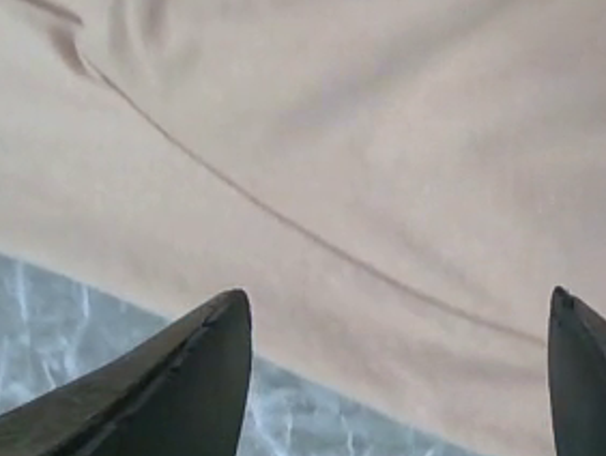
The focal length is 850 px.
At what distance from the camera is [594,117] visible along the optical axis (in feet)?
0.721

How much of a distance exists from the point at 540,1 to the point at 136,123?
0.137m

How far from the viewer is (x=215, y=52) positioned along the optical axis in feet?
0.856

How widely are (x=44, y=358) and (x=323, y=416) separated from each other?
0.119m

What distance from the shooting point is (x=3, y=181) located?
320mm

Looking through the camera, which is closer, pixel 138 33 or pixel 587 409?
pixel 587 409

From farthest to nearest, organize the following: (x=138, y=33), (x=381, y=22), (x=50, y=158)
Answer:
(x=50, y=158) > (x=138, y=33) > (x=381, y=22)

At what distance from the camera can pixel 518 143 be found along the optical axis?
23.2 centimetres

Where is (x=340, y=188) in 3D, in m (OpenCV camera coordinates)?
(0.012, -0.012, 0.262)

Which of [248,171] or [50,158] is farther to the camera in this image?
[50,158]

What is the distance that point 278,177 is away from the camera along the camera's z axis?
0.270m

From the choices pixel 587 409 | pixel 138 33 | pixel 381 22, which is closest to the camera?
pixel 587 409

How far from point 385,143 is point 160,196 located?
8.5cm

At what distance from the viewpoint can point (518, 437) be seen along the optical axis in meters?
0.272

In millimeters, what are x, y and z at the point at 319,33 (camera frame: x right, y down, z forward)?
(5, -56, 244)

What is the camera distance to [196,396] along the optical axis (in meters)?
0.118

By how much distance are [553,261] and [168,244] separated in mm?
132

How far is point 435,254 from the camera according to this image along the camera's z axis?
0.845ft

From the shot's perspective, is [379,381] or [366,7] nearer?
[366,7]

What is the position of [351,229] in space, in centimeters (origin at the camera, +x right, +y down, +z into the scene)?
(1.6, 0.0, 26.6)

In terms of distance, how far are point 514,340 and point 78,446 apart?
19.3 cm

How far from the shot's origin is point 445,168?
0.245m

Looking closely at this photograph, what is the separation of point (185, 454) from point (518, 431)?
0.182 m
